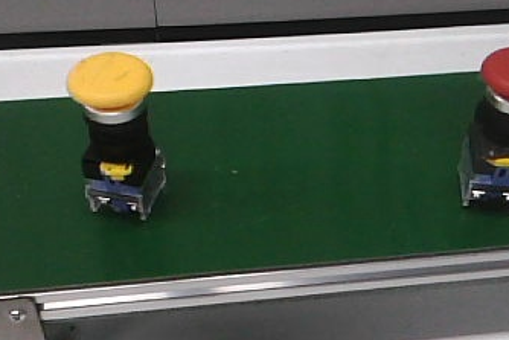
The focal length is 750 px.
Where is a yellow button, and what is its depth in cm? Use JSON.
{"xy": [108, 83], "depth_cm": 32.2}
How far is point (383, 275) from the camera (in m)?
0.36
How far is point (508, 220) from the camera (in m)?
0.37
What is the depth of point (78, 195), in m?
0.38
